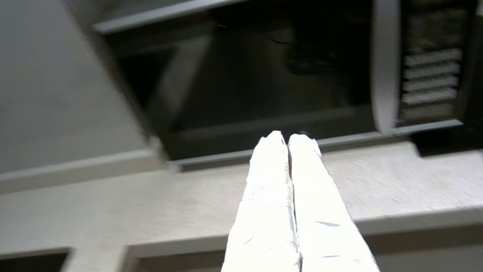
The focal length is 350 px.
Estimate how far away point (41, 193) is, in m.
0.761
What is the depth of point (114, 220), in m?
0.634
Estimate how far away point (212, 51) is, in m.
0.494
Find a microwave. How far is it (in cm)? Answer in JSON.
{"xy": [322, 54], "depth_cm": 47.9}
